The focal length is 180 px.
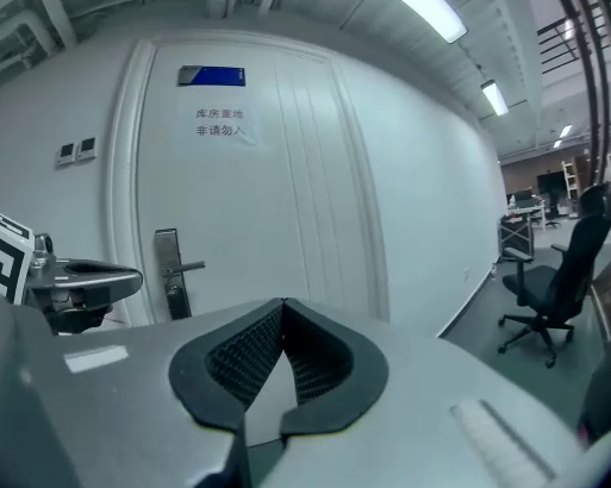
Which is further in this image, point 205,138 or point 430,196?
point 430,196

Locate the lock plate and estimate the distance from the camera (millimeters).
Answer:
[170, 271], 475 millimeters

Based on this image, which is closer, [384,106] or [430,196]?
[384,106]

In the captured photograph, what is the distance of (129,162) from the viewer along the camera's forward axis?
1.282ft

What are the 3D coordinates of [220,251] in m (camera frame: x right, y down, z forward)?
(-0.273, 0.030, 0.549)

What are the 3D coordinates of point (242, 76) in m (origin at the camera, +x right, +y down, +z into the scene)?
(-0.252, -0.688, 0.523)

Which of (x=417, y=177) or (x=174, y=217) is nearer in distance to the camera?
(x=174, y=217)

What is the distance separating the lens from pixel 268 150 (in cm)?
59.5

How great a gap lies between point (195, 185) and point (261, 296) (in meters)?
0.441

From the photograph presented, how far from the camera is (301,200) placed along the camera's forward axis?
660 mm

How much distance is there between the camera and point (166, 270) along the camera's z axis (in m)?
0.471

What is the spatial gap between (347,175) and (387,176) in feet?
0.899

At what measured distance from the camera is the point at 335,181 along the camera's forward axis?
2.359ft

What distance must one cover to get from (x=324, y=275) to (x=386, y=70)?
150.1 centimetres

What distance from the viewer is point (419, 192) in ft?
3.243

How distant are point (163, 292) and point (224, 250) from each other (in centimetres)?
24.5

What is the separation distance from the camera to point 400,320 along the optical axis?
36.74 inches

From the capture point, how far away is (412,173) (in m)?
0.959
